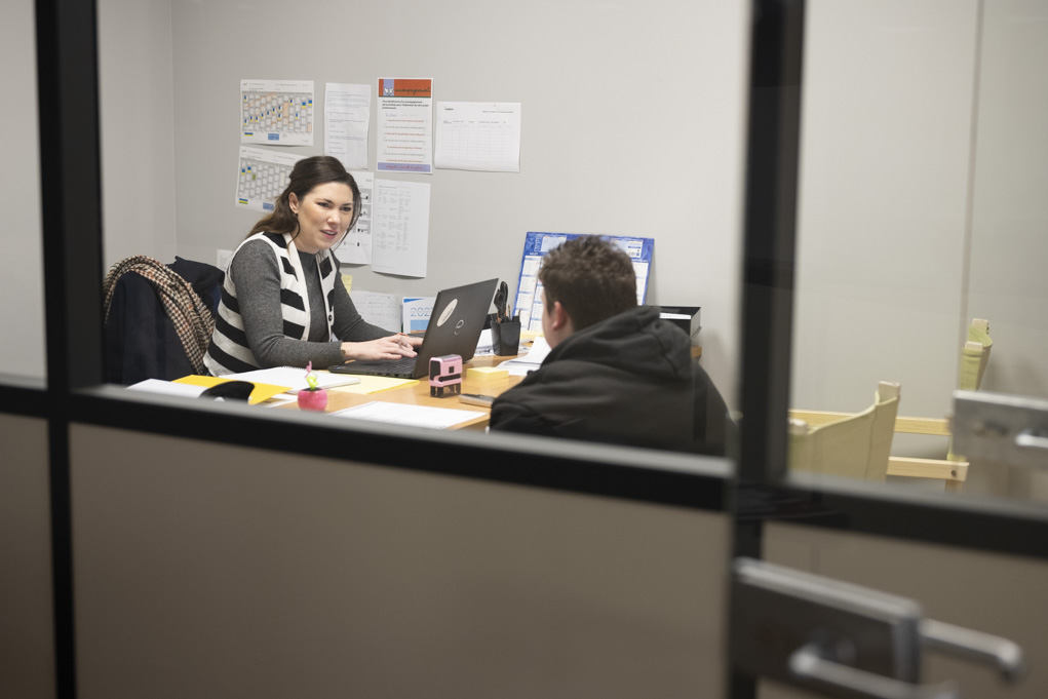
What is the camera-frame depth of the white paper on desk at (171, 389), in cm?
189.2
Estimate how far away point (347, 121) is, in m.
3.98
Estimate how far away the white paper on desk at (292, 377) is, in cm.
246.1
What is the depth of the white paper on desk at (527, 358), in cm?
284.4
